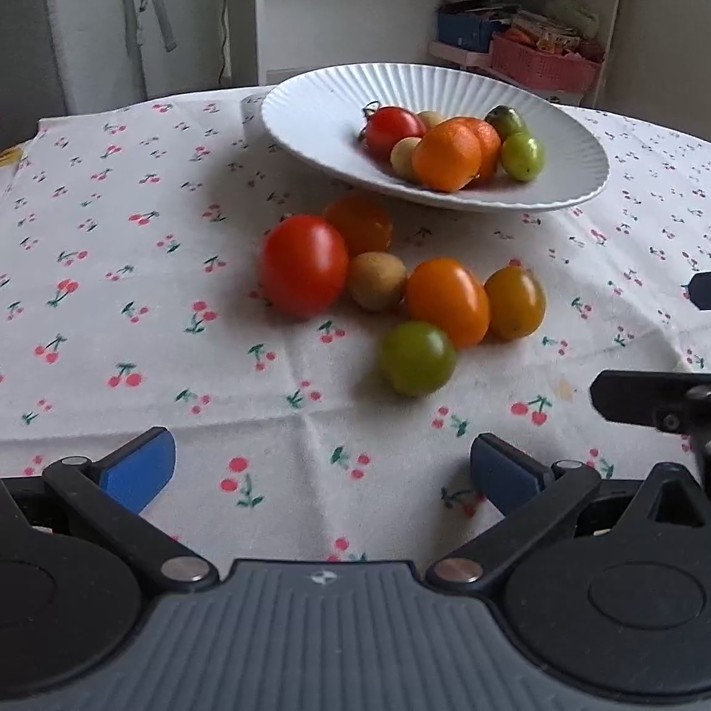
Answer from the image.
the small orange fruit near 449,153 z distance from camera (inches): 8.3
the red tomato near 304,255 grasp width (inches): 1.4
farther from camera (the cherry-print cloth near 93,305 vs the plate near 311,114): plate
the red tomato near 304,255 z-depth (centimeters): 17.7
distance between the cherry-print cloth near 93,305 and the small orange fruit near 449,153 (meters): 0.186
